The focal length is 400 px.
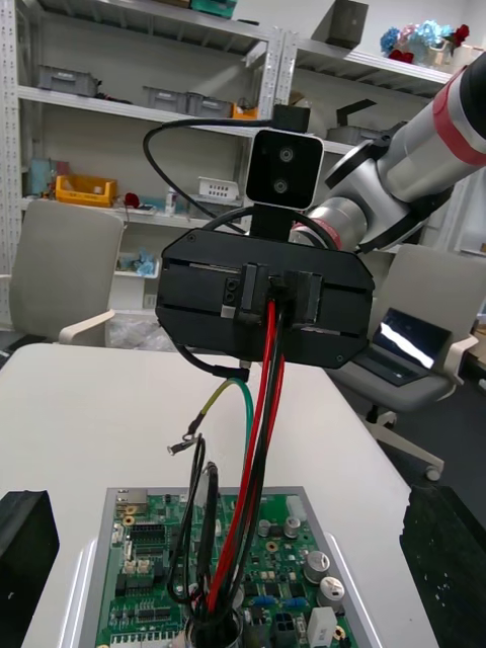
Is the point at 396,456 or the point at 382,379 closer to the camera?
the point at 382,379

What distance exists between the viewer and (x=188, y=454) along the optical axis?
2.119ft

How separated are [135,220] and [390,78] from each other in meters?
2.013

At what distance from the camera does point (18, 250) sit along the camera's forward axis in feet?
4.556

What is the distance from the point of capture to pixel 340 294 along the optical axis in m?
0.219

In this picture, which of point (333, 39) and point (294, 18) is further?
point (294, 18)

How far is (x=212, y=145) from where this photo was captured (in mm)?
2717

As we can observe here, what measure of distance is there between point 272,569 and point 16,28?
2730 mm

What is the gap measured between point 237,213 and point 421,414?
7.743 feet

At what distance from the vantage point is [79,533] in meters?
0.478

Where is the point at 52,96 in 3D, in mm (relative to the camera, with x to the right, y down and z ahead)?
(-1001, -1208, 2098)

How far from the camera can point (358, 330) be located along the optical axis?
0.720 feet

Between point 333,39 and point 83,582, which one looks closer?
point 83,582

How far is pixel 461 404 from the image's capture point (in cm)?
248.9

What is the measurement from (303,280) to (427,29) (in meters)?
3.193

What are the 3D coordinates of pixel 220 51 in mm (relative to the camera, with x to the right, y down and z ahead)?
(-130, -1823, 2637)

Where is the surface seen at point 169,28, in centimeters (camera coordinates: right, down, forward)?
(-42.9, -180.3, 240.8)

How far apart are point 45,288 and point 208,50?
2160mm

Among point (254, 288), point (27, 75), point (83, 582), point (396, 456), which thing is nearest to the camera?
point (254, 288)

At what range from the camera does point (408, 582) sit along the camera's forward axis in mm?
484

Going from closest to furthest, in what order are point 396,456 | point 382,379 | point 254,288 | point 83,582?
1. point 254,288
2. point 83,582
3. point 382,379
4. point 396,456

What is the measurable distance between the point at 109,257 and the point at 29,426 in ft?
2.612

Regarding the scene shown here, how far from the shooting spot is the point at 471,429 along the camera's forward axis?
2.208 metres
